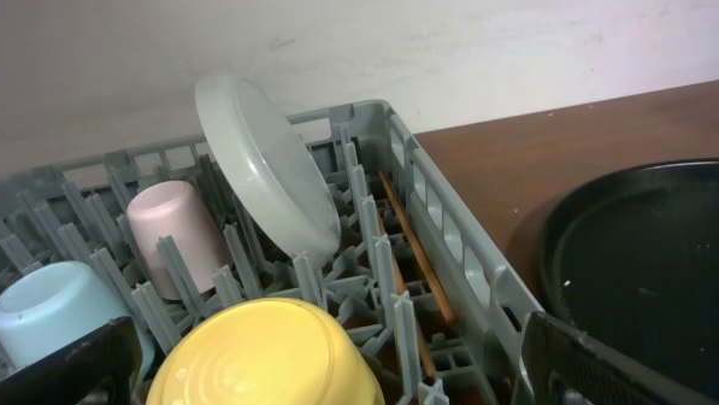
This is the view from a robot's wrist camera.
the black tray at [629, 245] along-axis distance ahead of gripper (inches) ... 8
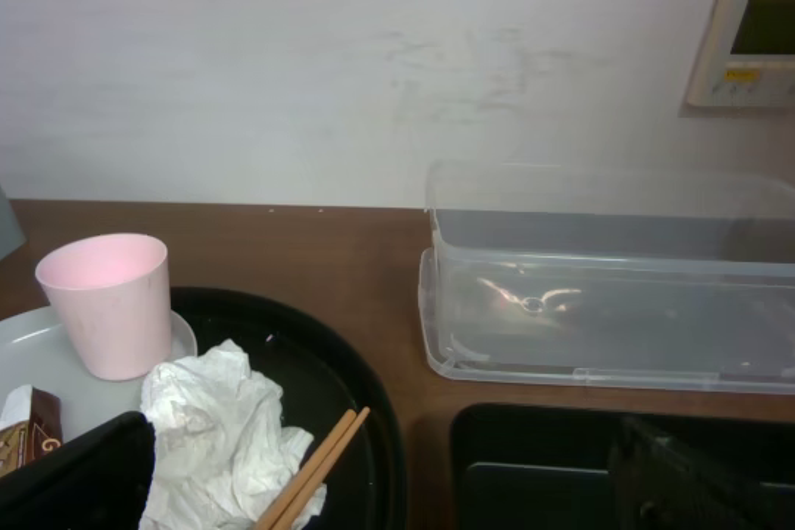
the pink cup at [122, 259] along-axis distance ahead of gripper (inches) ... 9
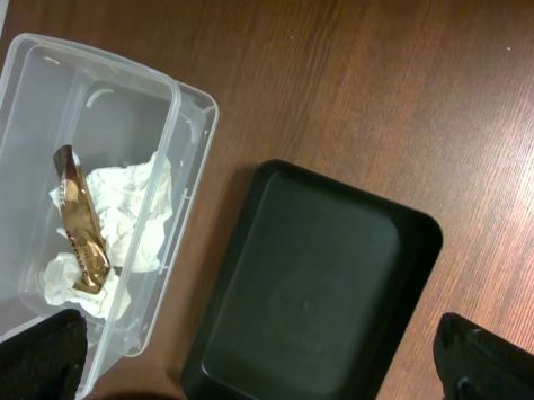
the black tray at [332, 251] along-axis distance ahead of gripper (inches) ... 10
